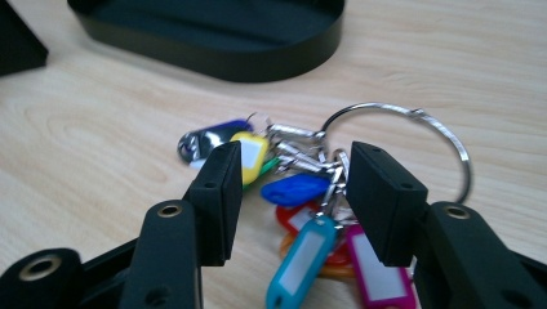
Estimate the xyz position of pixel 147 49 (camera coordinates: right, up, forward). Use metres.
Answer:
(-0.110, 0.092, 0.246)

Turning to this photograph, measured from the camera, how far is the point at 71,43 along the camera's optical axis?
28.5cm

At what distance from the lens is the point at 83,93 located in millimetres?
233

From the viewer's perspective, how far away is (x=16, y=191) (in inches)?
6.93

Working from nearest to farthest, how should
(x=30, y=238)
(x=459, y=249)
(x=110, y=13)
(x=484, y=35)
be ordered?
(x=459, y=249) < (x=30, y=238) < (x=484, y=35) < (x=110, y=13)

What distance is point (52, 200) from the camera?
170 millimetres

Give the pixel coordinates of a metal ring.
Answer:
[412,138]

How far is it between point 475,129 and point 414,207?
0.145 m

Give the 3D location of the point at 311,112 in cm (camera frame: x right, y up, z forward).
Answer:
(2.7, 3.0, 19.9)

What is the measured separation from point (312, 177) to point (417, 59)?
0.150 m

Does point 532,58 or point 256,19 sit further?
point 256,19

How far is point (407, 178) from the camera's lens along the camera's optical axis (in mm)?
77

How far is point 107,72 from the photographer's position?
0.815 feet

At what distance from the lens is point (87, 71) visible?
0.828 feet

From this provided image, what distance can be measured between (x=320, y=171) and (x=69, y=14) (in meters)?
0.354

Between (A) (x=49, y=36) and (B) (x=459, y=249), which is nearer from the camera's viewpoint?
(B) (x=459, y=249)

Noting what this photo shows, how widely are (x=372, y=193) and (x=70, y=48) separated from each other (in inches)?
12.84

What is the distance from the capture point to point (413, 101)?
0.199 m
